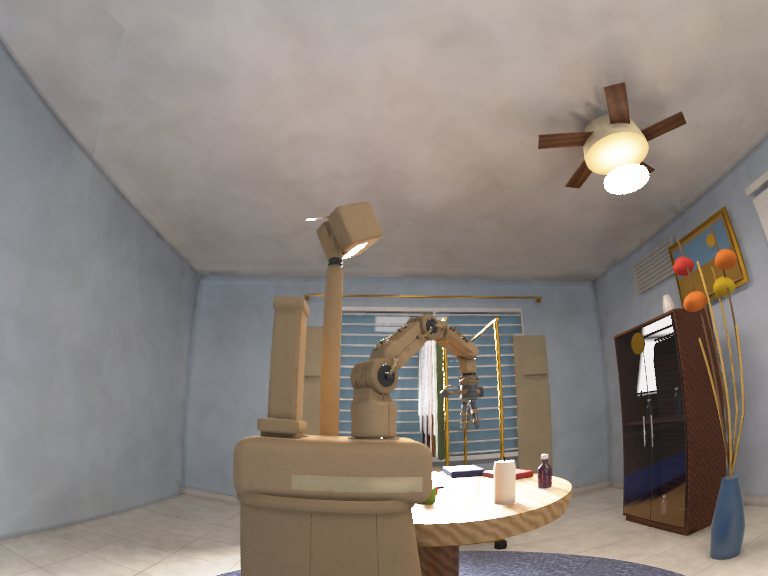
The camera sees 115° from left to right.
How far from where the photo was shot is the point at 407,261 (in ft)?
13.952

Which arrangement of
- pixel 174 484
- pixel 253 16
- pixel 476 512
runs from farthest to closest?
pixel 174 484, pixel 253 16, pixel 476 512

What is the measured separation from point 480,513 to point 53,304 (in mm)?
2844

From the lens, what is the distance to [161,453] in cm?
336.2

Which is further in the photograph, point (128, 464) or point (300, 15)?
point (128, 464)

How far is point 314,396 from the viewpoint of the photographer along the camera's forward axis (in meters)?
4.104

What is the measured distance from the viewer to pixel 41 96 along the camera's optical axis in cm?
158.8

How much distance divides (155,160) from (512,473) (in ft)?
9.758

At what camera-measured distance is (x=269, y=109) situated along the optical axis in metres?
2.090

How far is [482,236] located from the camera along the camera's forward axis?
3.665m

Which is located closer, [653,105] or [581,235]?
[653,105]

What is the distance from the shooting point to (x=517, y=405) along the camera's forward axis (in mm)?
4142

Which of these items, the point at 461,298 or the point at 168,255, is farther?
the point at 461,298

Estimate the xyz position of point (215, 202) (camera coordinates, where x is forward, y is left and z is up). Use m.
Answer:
(3.046, 1.462, 0.742)

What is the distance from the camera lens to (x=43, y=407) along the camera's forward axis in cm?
178.7

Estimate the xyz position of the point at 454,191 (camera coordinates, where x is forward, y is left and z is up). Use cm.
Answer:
(295.1, -56.2, 76.9)

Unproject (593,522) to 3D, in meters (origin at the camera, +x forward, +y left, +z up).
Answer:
(2.607, -1.867, -2.090)

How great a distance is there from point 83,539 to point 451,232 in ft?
13.227

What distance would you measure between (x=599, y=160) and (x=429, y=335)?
185.0 cm

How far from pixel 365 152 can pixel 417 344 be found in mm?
1879

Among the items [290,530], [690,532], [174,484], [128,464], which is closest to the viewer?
[290,530]

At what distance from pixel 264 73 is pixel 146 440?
11.345ft

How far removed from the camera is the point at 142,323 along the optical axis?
3.220m
